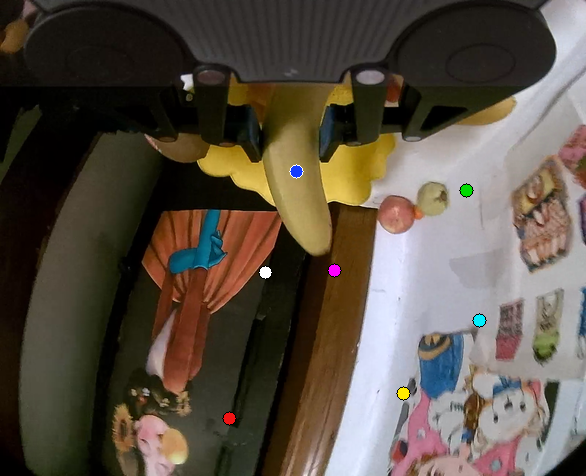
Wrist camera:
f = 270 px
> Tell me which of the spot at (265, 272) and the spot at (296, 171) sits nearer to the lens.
Closer: the spot at (296, 171)
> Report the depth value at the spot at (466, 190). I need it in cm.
That's 33.8 centimeters.
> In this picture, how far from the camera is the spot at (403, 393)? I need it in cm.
Looks like 33.5 centimeters.
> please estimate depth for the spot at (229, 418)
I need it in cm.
Roughly 56.9 centimeters from the viewpoint.
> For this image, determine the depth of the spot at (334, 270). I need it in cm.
About 47.5 centimeters.
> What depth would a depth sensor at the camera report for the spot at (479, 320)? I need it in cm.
The camera is 24.6 centimeters from the spot at (479, 320).
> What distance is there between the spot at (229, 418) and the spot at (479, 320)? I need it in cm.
It comes to 64.5 centimeters.
